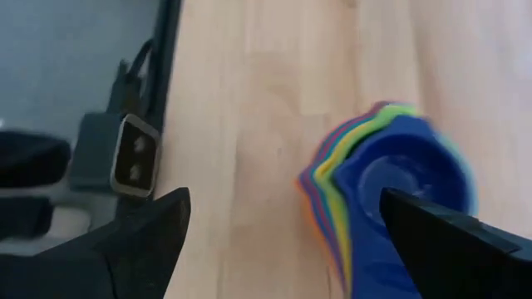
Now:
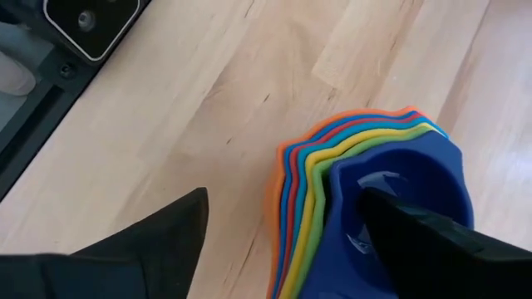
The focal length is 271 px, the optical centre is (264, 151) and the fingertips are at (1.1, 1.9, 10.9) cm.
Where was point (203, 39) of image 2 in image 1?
[212, 137]
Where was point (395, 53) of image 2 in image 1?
[356, 62]
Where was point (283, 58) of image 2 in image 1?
[276, 116]
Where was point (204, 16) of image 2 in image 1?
[205, 120]
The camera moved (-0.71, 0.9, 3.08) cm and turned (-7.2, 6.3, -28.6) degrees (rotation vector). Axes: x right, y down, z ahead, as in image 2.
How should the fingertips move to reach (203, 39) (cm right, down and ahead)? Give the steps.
Same point in image 1: (212, 137)
Lens distortion: small
Without the rotation = (212, 137) rotated by (7.2, -6.3, 28.6) degrees = (203, 71)
Parallax in y = 71 − 39 = 32 px
Pixels from centre = 71 − 151 = -80 px
Depth = (focal length × move down − pixels from centre × move ahead) ÷ parallax = (271 × 0.9 − (-80) × 3.08) ÷ 32 = (243.9 − (-246.4)) ÷ 32 = 490.3 ÷ 32 = 15.3 cm
Right of the camera = (x − centre x) × depth ÷ focal length = (203 − 264) × 15.3 ÷ 271 = -3.4 cm
Down from the camera = (y − centre y) × depth ÷ focal length = (39 − 151) × 15.3 ÷ 271 = -6.3 cm
Offset = (right, down, depth) − fingertips = (-3.4, -6.3, 15.3) − (1.1, 1.9, 10.9) = (-4.5, -8.2, 4.4) cm
Between the fingers? no
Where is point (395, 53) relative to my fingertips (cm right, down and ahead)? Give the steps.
Same point in image 1: (356, 62)
Lens distortion: small
Without the rotation = (356, 62) rotated by (7.2, -6.3, 28.6) degrees = (367, 77)
Parallax in x = 367 − 395 = -28 px
Pixels from centre = 367 − 264 = 103 px
Depth = (focal length × move right − pixels from centre × move ahead) ÷ parallax = (271 × (-0.71) − 103 × 3.08) ÷ (-28) = (-192.41 − 317.24) ÷ (-28) = -509.65 ÷ (-28) = 18.2 cm
Right of the camera = (x − centre x) × depth ÷ focal length = (395 − 264) × 18.2 ÷ 271 = 8.8 cm
Down from the camera = (y − centre y) × depth ÷ focal length = (53 − 151) × 18.2 ÷ 271 = -6.6 cm
Offset = (right, down, depth) − fingertips = (8.8, -6.6, 18.2) − (1.1, 1.9, 10.9) = (7.7, -8.5, 7.3) cm
Between the fingers? no
